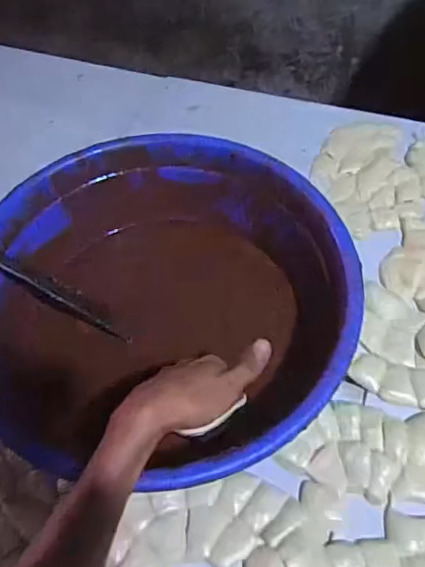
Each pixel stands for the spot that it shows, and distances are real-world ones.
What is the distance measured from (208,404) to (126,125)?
2.229ft

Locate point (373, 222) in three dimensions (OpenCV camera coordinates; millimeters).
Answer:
(230, -93, 760)

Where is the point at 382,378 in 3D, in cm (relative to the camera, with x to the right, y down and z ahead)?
(19.4, 10.5, 63.3)

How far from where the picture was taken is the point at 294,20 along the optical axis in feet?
3.893

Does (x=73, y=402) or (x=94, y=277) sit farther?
(x=94, y=277)

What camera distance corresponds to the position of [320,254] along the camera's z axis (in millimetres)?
597

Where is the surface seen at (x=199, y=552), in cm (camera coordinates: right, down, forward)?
(-1.5, 25.6, 53.6)

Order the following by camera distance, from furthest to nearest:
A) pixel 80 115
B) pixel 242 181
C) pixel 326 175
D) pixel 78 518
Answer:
pixel 80 115, pixel 326 175, pixel 242 181, pixel 78 518

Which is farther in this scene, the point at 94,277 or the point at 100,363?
the point at 94,277

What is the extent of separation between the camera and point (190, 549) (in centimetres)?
53.8

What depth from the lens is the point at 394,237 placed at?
29.30 inches

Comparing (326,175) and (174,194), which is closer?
(174,194)

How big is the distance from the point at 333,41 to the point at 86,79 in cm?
59.1

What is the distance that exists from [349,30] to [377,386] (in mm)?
883

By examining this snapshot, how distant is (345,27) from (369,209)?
61.4 centimetres

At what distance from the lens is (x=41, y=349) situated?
0.571 m

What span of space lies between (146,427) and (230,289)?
0.344m

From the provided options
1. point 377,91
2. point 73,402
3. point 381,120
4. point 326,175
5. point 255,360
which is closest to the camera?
point 255,360

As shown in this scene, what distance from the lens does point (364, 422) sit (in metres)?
0.598

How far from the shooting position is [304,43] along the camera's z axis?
121.7 centimetres

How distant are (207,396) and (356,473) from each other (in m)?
0.237

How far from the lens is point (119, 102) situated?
1000mm

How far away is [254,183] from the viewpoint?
662 millimetres
